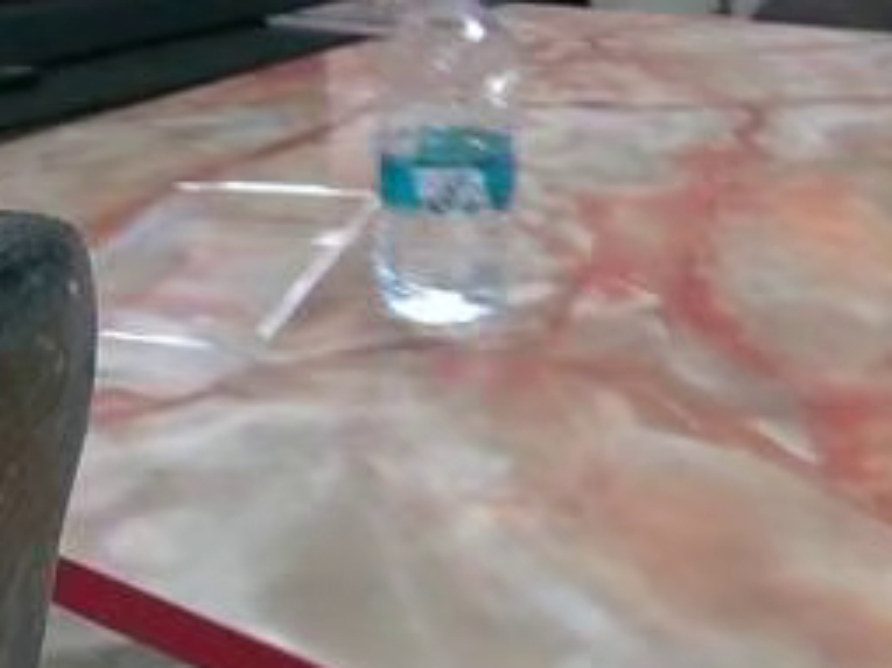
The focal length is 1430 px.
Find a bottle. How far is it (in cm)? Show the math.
Location: (449, 61)
Endpoints: (379, 132), (512, 136)
Span in the image = √((512 − 379)² + (136 − 132)²) = 133 px
True span ≈ 4.7 cm
Distance from the camera = focal length × true span ÷ span in the image = 1430 × 4.7 ÷ 133 = 50.5 cm
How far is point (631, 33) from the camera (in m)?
1.063
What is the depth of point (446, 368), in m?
0.482
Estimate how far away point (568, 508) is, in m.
0.393
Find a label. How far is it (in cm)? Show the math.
Location: (456, 173)
Endpoints: (379, 171), (515, 171)
Span in the image = 515 − 379 = 136 px
True span ≈ 4.8 cm
Distance from the camera = focal length × true span ÷ span in the image = 1430 × 4.8 ÷ 136 = 50.5 cm
